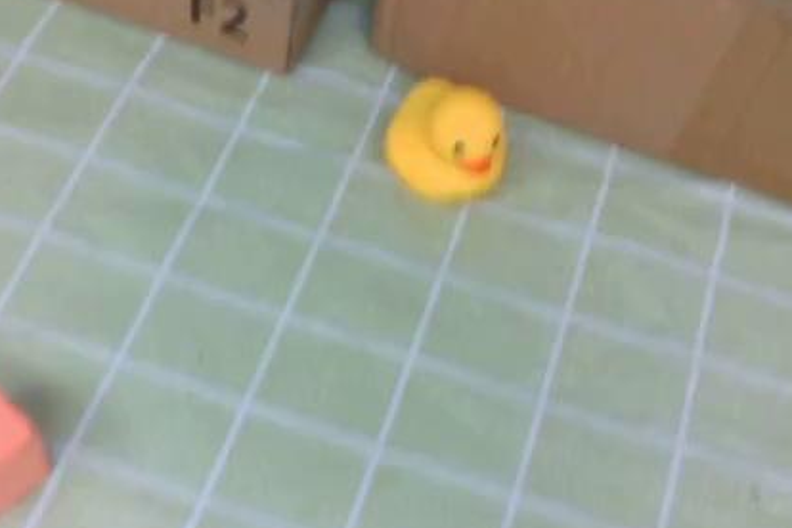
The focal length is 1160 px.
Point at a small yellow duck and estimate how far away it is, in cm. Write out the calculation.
Pixel: (446, 140)
Edges: (389, 126), (503, 158)
Size in pixels = √((503 − 389)² + (158 − 126)²) = 118 px
Actual size ≈ 4.6 cm
Distance from the camera = focal length × actual size / size in pixels = 1160 × 4.6 / 118 = 45.2 cm
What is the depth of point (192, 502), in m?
0.376
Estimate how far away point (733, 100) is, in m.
0.427
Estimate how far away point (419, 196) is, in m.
0.450
